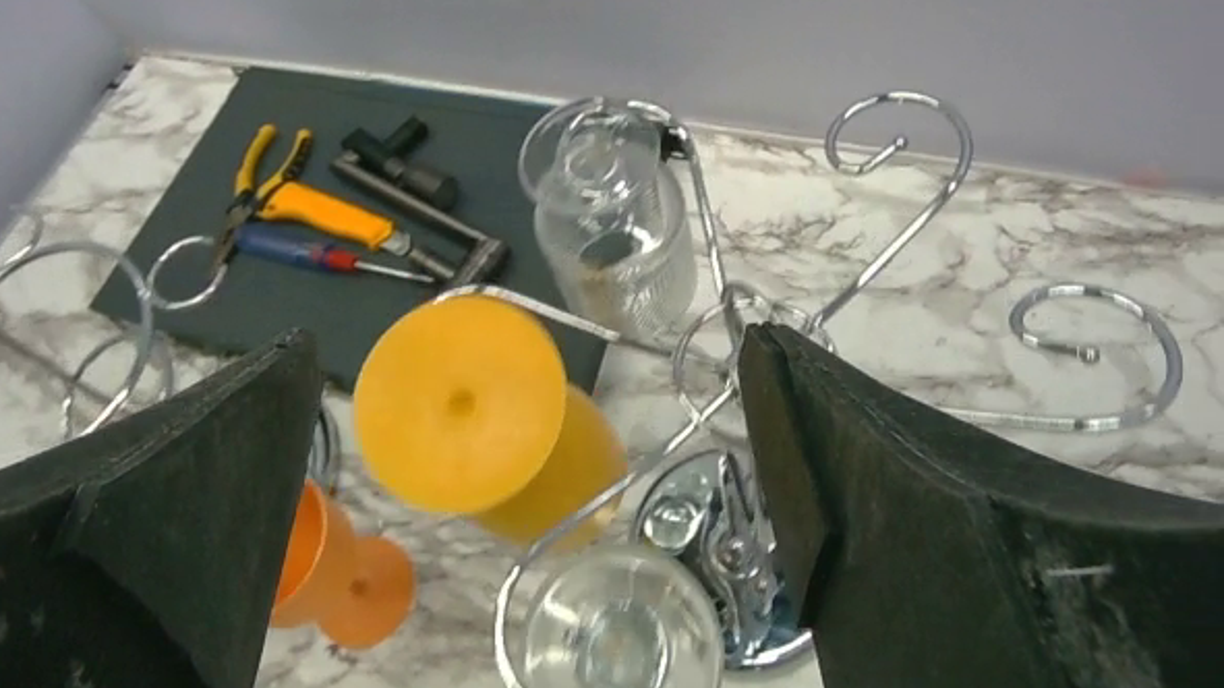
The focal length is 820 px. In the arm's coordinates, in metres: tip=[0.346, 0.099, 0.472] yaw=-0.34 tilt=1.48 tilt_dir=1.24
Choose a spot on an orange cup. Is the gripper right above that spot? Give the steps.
Orange cup: at (346, 583)
Going straight down, the gripper lands at: (667, 667)
Error right in the image ≈ -0.179 m
Error up in the image ≈ 0.035 m
Image right, in the arm's axes = (cos(yaw), sin(yaw)) = (cos(-0.34), sin(-0.34)) = (0.943, -0.333)
Image up, in the arm's axes = (-sin(yaw), cos(yaw)) = (0.333, 0.943)
Move = error right × image right + error up × image up = -0.179 × (0.943, -0.333) + 0.035 × (0.333, 0.943) = (-0.157, 0.093) m
Goal = tip + move = (0.346, 0.099) + (-0.157, 0.093) = (0.189, 0.192) m
Distance to move = √((-0.157)² + 0.093²) = 0.182 m
Lined up (within 0.02 m)? 0.182 ≥ 0.02, so no
